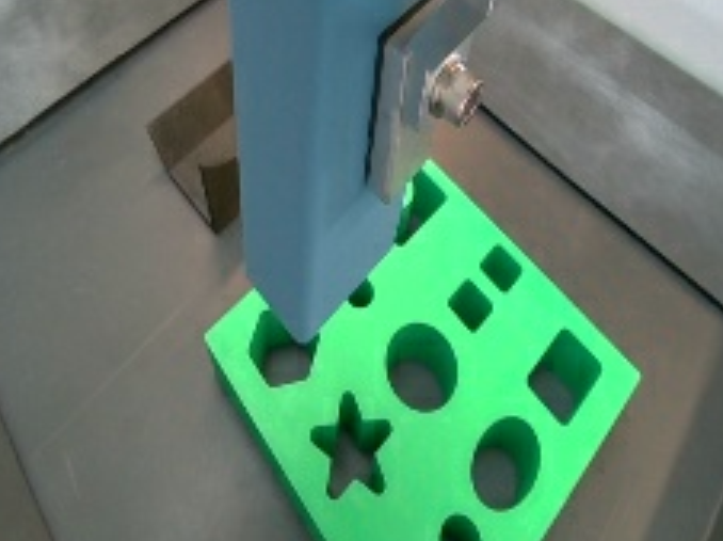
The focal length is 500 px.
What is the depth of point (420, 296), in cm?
39.1
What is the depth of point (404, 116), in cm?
12.8
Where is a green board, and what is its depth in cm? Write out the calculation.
Pixel: (430, 436)
Endpoints: (300, 507), (575, 308)
Apparent size = sqrt((575 - 300)^2 + (507 - 308)^2) = 339 px
Actual size: about 23.6 cm
Depth = focal length * actual size / apparent size = 500 * 23.6 / 339 = 34.8 cm
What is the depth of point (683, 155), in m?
0.45
